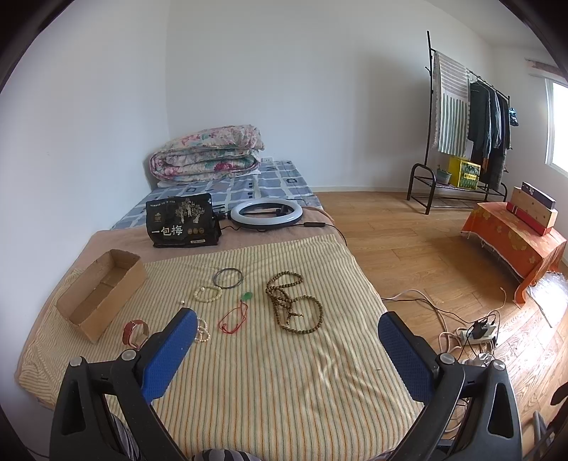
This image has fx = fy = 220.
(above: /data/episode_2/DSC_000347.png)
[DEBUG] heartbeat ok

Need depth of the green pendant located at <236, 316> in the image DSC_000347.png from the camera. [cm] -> Around 40.9 cm.
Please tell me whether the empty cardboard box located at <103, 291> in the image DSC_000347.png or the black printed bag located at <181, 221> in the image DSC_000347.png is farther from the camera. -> The black printed bag.
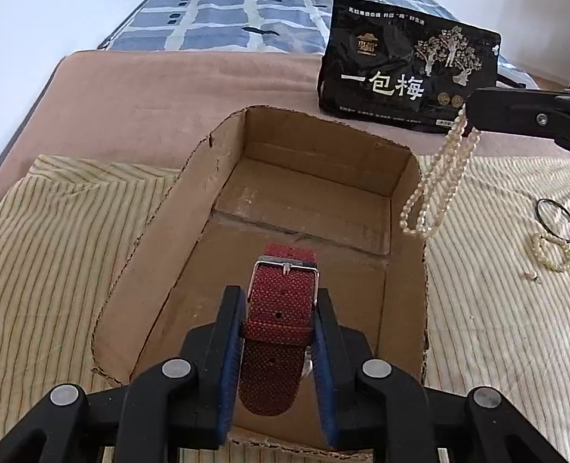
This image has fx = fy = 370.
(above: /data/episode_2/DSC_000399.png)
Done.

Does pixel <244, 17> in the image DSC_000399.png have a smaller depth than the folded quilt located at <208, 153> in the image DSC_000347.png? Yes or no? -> Yes.
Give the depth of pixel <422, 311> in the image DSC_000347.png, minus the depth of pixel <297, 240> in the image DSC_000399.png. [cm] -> 46.4 cm.
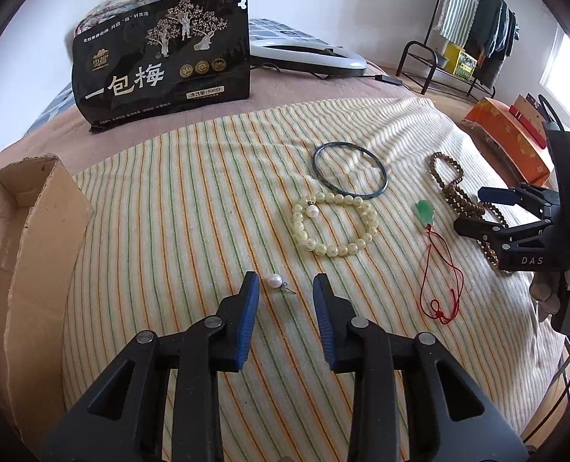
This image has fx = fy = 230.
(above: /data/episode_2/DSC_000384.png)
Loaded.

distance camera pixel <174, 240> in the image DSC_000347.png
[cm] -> Around 61.6 cm.
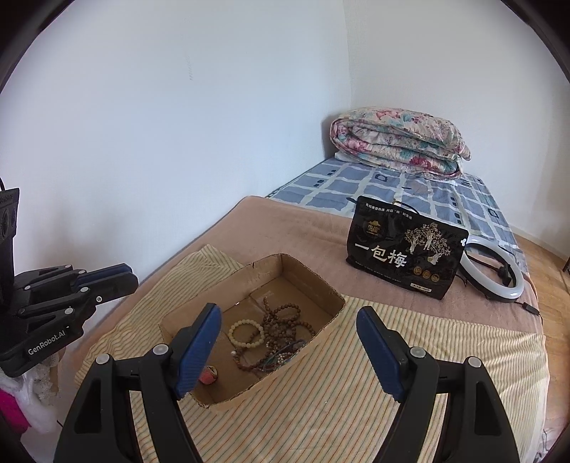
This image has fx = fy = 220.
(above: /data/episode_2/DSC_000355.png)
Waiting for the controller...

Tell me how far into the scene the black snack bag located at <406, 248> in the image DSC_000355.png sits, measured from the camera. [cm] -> Around 37.9 cm.
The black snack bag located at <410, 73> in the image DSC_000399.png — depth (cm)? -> Around 41.5 cm.
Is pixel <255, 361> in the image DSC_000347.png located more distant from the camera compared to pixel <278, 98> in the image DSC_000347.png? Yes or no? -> No.
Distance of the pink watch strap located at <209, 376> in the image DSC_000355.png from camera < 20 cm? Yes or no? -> No.
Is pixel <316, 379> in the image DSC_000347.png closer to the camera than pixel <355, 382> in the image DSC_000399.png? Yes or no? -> No.
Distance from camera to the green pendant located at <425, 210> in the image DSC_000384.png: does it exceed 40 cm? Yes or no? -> No.
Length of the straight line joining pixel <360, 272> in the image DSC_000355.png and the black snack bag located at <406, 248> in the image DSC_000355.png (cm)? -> Around 11.2 cm.
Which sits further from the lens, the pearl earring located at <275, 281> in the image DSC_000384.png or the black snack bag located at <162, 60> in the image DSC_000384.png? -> The black snack bag.
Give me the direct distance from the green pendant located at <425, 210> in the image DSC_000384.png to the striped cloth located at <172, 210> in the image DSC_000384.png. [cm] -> Around 20.9 cm.
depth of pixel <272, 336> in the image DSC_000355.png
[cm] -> Around 33.4 cm.
